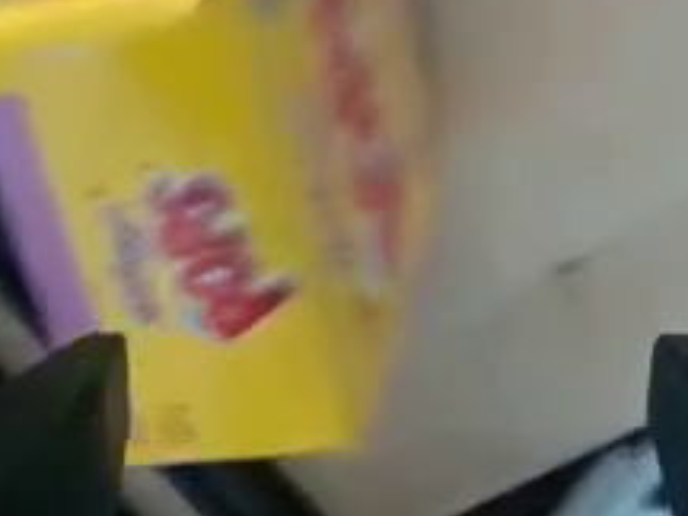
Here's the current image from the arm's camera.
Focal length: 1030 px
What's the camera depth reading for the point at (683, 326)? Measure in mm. Its depth is about 269 mm.
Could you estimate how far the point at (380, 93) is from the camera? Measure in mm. The point at (380, 93) sits about 193 mm away.
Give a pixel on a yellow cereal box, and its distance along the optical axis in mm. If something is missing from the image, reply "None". (208, 167), 129 mm
